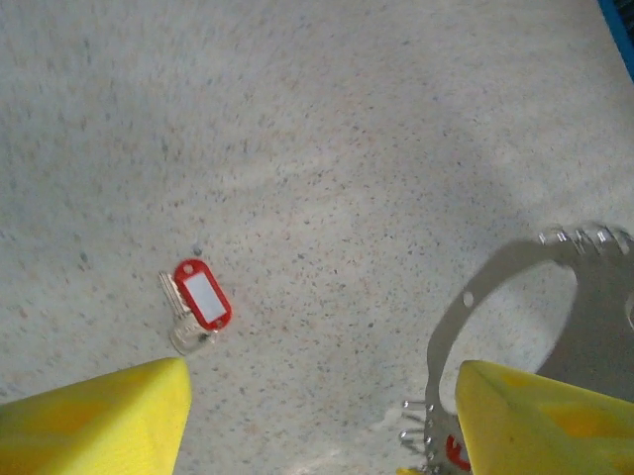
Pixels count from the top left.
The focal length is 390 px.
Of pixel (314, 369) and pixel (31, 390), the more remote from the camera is pixel (314, 369).
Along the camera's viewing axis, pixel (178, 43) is 28 cm out.
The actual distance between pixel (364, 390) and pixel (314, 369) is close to 4 cm.
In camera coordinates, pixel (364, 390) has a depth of 28 cm.
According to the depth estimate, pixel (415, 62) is 37 cm from the camera.
